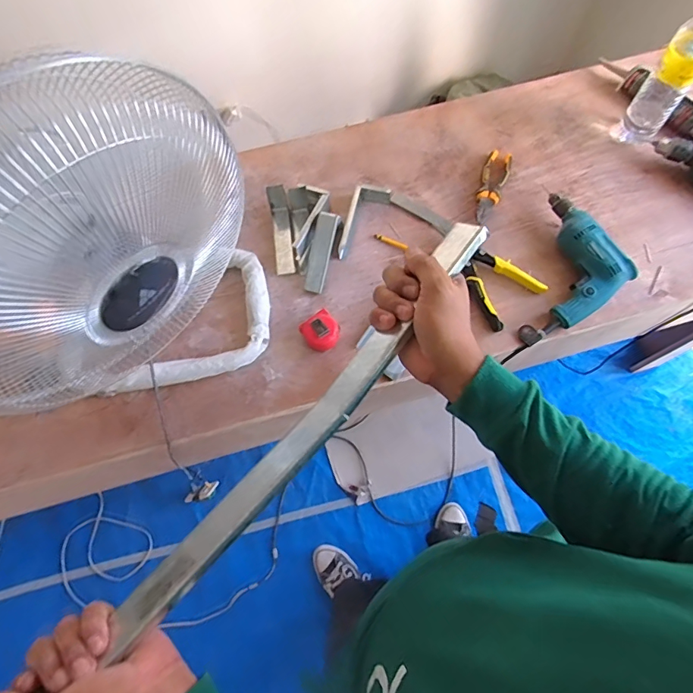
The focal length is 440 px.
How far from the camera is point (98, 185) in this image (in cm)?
50.3

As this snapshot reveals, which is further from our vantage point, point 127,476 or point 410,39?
point 410,39

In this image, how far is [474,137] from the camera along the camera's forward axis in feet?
3.130

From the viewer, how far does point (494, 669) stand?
28.3 cm

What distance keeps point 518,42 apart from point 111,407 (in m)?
1.922

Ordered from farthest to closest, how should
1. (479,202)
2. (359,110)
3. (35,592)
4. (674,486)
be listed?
(359,110), (35,592), (479,202), (674,486)

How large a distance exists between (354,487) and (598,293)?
0.897 meters

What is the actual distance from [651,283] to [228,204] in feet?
2.478

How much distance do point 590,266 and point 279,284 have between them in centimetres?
56.9

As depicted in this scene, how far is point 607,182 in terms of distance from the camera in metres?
0.897

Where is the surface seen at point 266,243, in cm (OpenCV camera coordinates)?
(-16.0, -20.6, 88.8)

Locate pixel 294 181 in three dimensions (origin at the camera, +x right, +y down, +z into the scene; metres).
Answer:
(-0.111, -0.352, 0.946)

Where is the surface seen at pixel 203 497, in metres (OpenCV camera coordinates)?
(-0.435, 0.461, 1.349)

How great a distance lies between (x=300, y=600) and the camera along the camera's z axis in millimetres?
1300

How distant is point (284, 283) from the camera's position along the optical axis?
85.8 centimetres

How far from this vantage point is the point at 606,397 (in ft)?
4.702

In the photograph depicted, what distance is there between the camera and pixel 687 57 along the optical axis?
29.34 inches

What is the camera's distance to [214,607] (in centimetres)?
124.7

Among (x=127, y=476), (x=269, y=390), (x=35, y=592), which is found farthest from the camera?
(x=35, y=592)

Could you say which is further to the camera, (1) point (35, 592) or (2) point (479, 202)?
(1) point (35, 592)

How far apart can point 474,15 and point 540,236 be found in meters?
1.117

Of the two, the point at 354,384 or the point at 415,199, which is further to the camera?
the point at 415,199

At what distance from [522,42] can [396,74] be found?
0.515 meters
